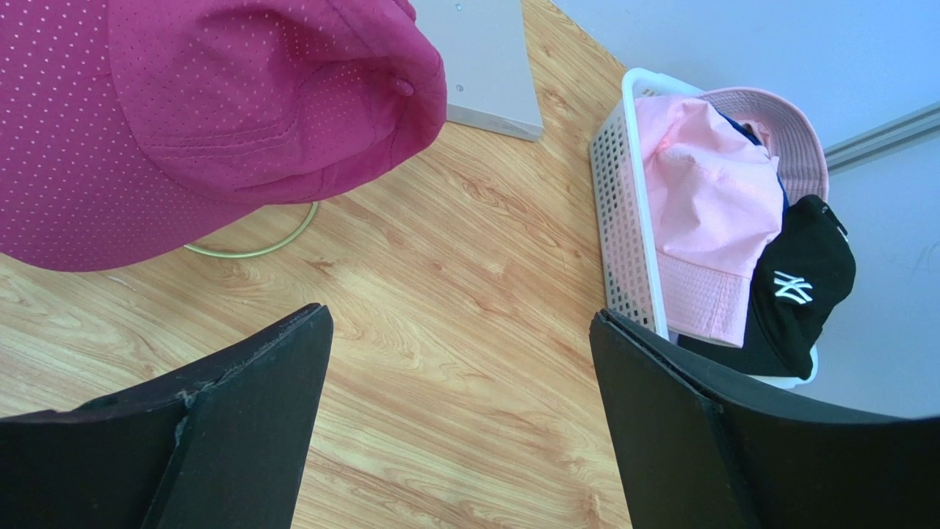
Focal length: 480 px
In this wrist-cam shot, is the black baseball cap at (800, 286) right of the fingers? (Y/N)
Y

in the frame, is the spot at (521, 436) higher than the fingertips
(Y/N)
N

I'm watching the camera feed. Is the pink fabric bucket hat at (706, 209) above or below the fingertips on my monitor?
above

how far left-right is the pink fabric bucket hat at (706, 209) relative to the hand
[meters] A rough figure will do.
0.23 m to the right

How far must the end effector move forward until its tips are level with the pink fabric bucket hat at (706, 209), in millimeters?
235 mm

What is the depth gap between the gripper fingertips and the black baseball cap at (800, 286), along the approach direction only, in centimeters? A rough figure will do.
18 cm

